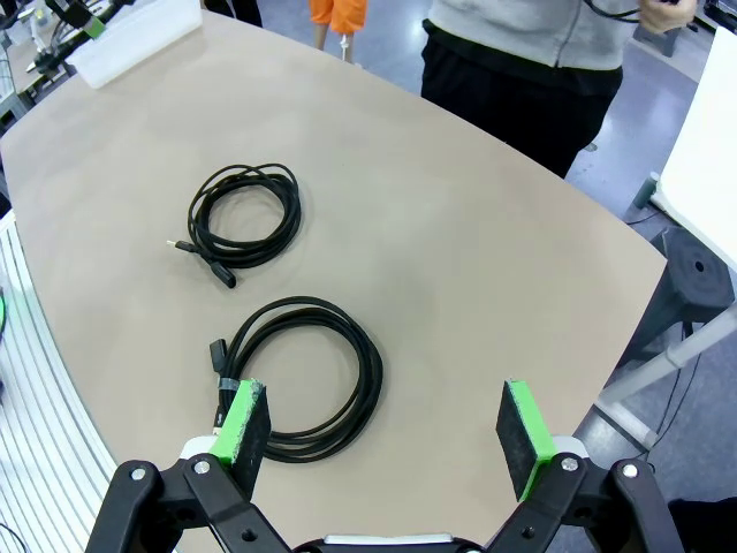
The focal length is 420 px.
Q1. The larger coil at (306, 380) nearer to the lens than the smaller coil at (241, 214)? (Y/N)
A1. Y

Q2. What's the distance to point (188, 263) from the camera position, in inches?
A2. Approximately 18.0 inches.

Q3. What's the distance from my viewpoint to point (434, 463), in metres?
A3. 0.344 metres.

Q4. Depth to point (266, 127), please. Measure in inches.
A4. About 21.9 inches.

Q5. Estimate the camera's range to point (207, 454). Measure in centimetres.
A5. 9.3 centimetres, roughly.

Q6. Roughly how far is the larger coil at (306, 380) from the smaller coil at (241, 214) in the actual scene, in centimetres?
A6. Somewhere around 22.2 centimetres.

